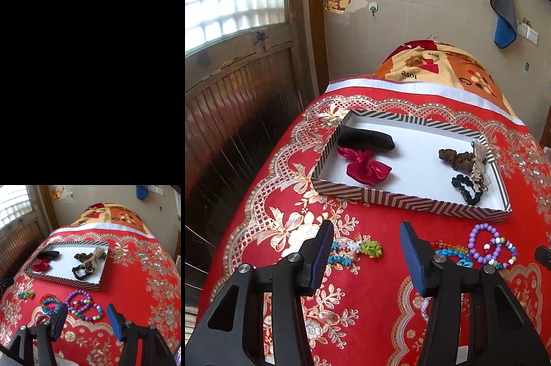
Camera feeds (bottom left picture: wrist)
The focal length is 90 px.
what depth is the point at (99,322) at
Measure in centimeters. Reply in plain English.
From where the picture was taken, the point at (99,322) is about 17.8 centimeters away.

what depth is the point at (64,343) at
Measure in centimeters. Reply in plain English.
From where the picture was taken, the point at (64,343) is about 14.6 centimeters away.

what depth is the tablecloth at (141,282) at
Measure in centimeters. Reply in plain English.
From where the picture was taken, the tablecloth at (141,282) is about 23.9 centimeters away.

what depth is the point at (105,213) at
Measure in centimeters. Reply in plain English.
From where the picture was taken, the point at (105,213) is about 49.2 centimeters away.

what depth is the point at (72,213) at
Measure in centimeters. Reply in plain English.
From where the picture was taken, the point at (72,213) is about 66.6 centimeters away.

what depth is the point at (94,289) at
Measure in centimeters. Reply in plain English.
From where the picture was taken, the point at (94,289) is about 22.8 centimeters away.

